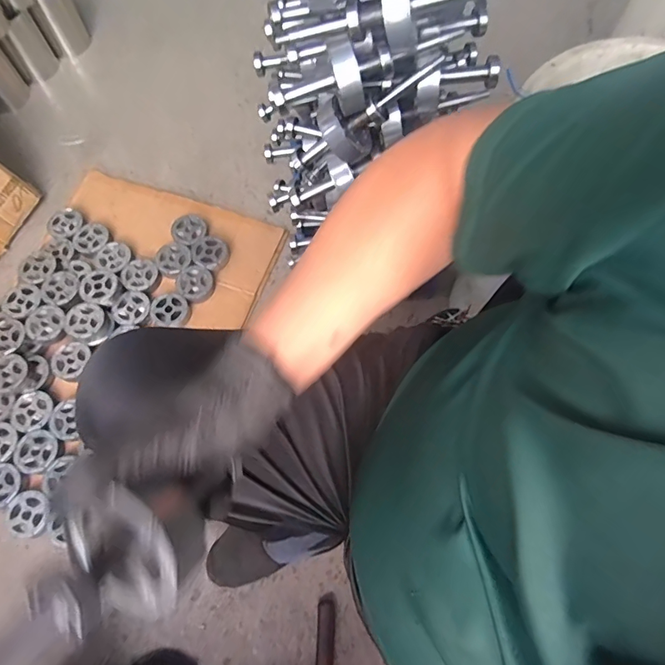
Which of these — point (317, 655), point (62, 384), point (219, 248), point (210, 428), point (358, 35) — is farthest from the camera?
point (219, 248)

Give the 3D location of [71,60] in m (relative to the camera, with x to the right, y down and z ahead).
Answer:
(-0.774, -0.808, 1.318)

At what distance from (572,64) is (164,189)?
2.957 ft

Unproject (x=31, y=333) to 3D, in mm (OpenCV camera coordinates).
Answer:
(-612, 3, 903)

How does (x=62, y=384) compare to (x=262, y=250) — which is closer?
(x=62, y=384)

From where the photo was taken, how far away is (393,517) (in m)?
0.349

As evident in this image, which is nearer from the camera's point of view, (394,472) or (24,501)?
(394,472)

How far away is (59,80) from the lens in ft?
4.298

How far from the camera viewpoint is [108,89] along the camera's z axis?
4.185ft

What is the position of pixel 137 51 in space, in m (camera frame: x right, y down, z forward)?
(-0.585, -0.841, 1.331)

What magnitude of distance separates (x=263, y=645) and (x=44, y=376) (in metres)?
0.655

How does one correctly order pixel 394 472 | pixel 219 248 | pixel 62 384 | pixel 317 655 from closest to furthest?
pixel 394 472, pixel 317 655, pixel 62 384, pixel 219 248

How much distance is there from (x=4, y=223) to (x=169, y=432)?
1.073 m

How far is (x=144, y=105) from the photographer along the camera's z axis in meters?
1.229

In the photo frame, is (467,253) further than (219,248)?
No

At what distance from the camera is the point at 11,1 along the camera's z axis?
111.4cm

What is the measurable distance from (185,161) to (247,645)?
1077mm

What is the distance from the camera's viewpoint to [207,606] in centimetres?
77.0

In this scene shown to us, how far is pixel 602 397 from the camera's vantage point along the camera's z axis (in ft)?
0.597

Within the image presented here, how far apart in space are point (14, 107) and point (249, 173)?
726 mm

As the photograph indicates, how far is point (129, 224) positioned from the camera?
1062 mm

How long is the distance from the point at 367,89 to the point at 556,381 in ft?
1.534

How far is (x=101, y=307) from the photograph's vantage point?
924 mm
